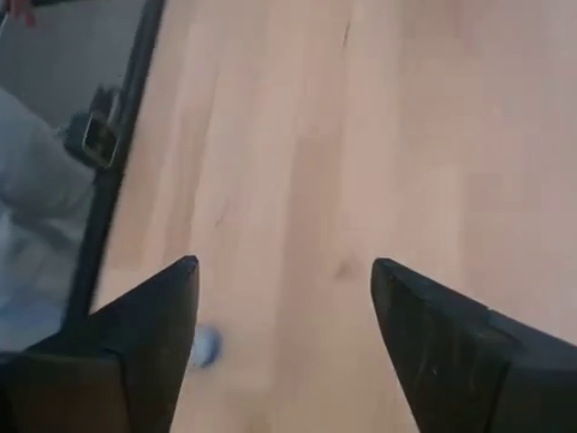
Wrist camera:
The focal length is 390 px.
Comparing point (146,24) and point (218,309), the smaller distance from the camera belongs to point (218,309).
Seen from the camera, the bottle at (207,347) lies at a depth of 32.4 centimetres.
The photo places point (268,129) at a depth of 39.1 centimetres.
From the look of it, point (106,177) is 40.1 centimetres from the camera.
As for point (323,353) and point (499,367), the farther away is point (323,353).
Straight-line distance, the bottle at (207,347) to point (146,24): 40.7 centimetres.
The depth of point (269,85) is 40.9 centimetres.
